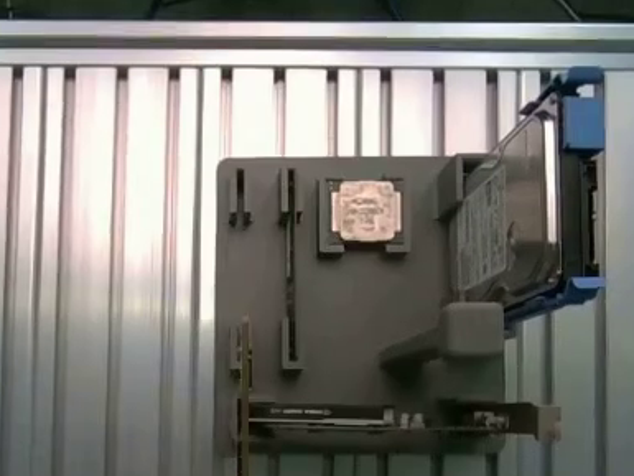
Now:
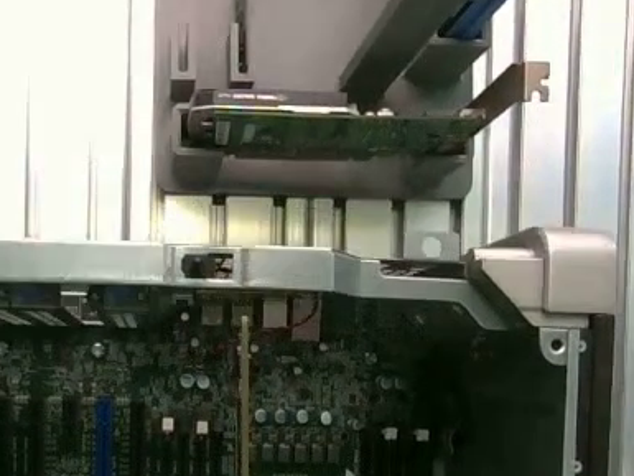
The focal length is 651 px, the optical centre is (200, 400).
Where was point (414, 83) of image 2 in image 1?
[448, 361]
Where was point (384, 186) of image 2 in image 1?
[423, 444]
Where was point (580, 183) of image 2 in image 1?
[610, 436]
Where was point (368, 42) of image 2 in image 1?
[402, 351]
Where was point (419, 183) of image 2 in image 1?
[455, 443]
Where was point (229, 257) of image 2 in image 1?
out of view
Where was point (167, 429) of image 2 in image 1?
out of view
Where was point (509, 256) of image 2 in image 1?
out of view
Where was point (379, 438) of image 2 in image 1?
out of view
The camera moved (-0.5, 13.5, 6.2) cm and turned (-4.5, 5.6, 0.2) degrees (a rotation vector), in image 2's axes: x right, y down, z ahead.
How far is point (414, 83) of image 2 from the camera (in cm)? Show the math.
In image 1: (448, 361)
Lens distortion: small
With the camera's turn undone = (448, 361) rotated by (4.5, -5.6, -0.2) degrees = (379, 311)
Parallax in y = 311 - 83 = 228 px
Pixels from centre = 311 - 400 = -89 px
Depth = (focal length * move down - pixels from centre * move ahead) / parallax = (651 * 13.5 - (-89) * 6.2) / 228 = (8788.5 - (-551.8)) / 228 = 9340.3 / 228 = 41.0 cm
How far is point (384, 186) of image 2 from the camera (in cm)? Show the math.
In image 1: (423, 444)
Lens distortion: small
With the camera's turn undone = (423, 444) rotated by (4.5, -5.6, -0.2) degrees = (354, 392)
Parallax in y = 392 - 186 = 206 px
Pixels from centre = 392 - 400 = -8 px
Depth = (focal length * move down - pixels from centre * move ahead) / parallax = (651 * 13.5 - (-8) * 6.2) / 206 = (8788.5 - (-49.6)) / 206 = 8838.1 / 206 = 42.9 cm
